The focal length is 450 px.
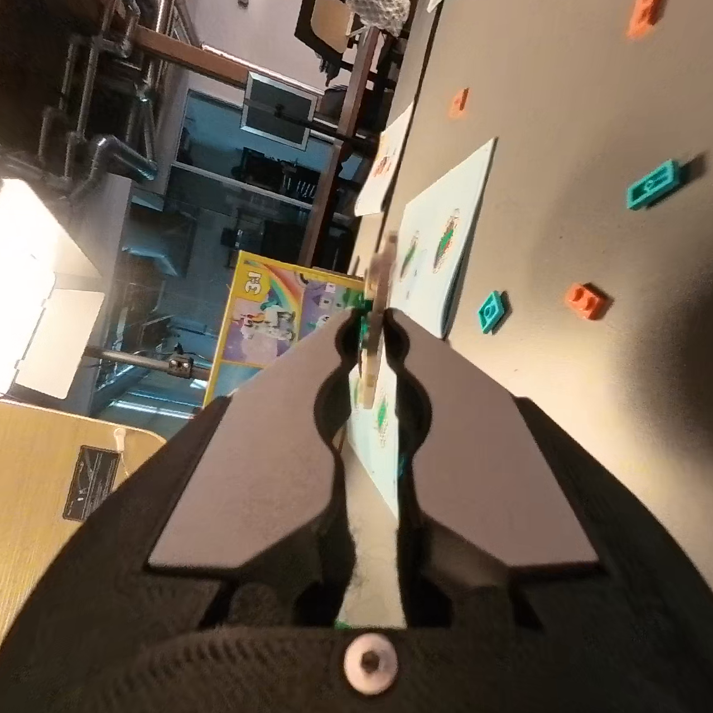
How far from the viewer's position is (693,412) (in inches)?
4.42

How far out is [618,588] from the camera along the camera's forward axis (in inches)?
2.36

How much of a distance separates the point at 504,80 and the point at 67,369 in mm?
706

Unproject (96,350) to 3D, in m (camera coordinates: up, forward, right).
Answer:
(0.009, 0.750, -0.417)

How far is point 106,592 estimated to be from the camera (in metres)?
0.062

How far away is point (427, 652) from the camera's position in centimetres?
5.1

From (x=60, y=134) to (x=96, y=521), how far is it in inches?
218.66

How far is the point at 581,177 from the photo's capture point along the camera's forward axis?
182mm

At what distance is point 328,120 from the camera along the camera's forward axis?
188.43 inches

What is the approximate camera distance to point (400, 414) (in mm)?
112

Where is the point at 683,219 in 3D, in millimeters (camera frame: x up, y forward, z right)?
(40, 129, 97)

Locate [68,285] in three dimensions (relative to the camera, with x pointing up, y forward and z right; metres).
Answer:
(0.112, 0.744, -0.457)

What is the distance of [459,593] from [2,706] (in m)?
0.059

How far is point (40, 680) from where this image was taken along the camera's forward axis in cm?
5.4

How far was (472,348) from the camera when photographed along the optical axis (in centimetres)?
23.8
